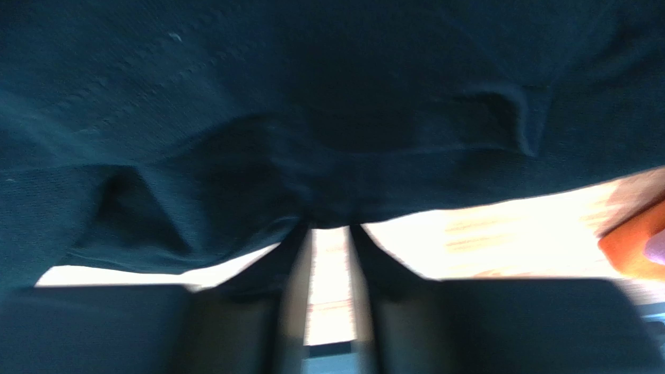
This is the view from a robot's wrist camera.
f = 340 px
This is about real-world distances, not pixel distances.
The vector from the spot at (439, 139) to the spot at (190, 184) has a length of 8.1 centimetres.
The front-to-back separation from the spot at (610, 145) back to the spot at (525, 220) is 4.1 centimetres.
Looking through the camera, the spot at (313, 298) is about 20.4 centimetres away.
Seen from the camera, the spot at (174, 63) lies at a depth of 7.7 centimetres.
